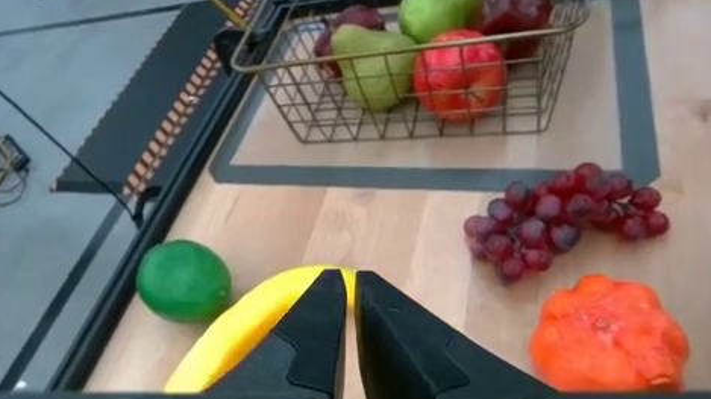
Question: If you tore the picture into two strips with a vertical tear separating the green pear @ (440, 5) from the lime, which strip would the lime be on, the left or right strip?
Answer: left

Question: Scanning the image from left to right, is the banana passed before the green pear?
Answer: yes

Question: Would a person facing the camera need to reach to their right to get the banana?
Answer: yes

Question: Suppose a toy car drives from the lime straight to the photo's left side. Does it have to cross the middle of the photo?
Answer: no

